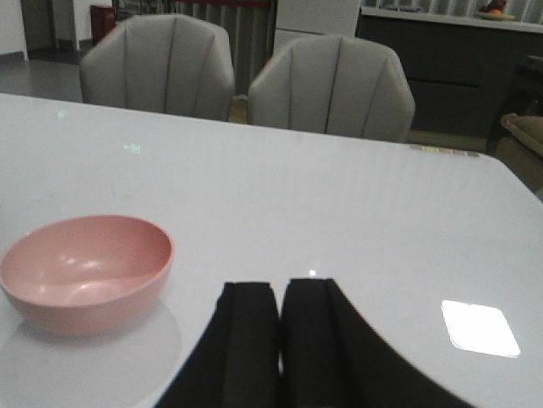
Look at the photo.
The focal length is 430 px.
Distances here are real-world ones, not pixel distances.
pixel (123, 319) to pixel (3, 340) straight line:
10 centimeters
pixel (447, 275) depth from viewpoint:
49 centimeters
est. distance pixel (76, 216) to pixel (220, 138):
37 centimeters
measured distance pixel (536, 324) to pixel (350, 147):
49 centimeters
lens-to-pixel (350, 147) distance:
85 centimeters
